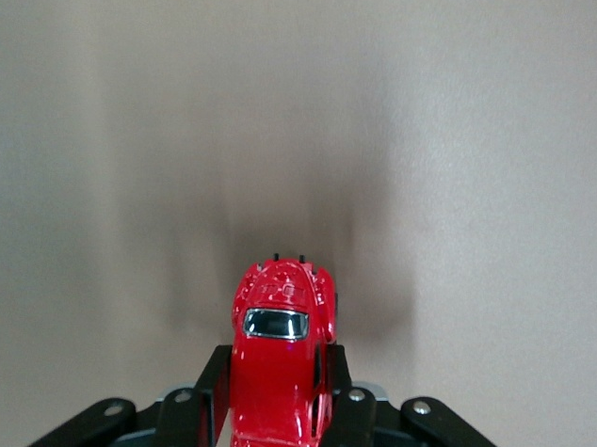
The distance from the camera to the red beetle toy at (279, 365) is 13.3 cm.
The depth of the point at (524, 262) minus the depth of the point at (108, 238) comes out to -3.0 cm.
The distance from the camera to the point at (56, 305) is 19.8 cm.
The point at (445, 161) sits 15.6 cm from the camera.
